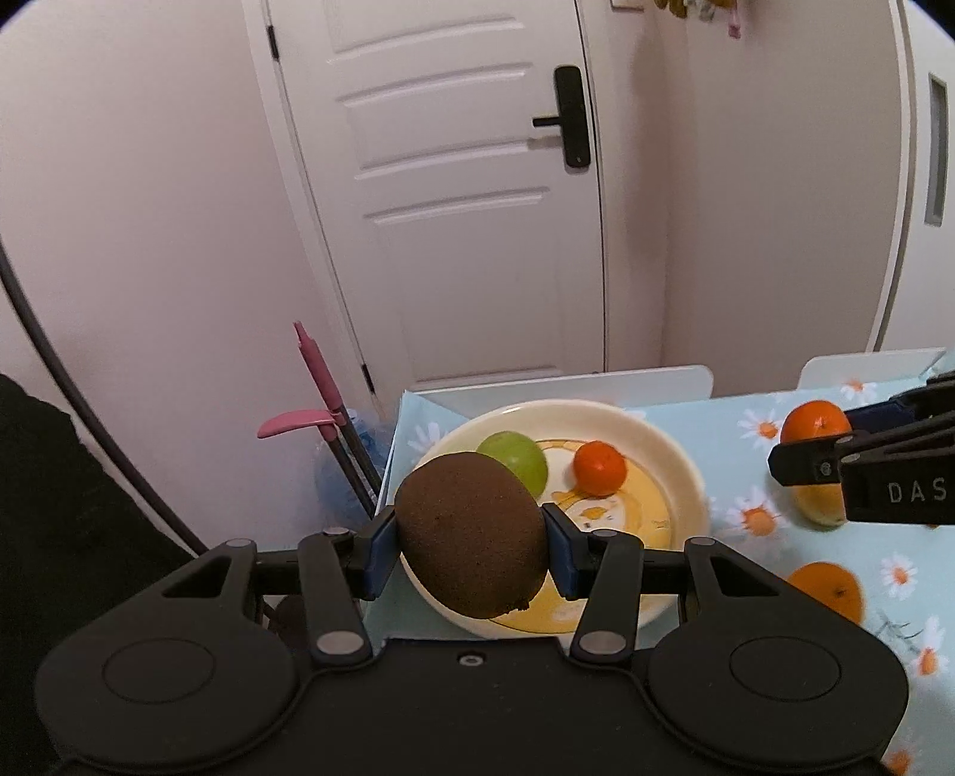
Someone ordered these by distance from the lens, farthest first: the brown kiwi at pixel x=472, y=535, then the orange at pixel x=598, y=464. Is that wrong or correct?
Wrong
Imagine walking toward the camera from a point far beyond both objects along its line of sight. Which would you reach second, the orange at pixel x=598, y=464 or the brown kiwi?
The brown kiwi
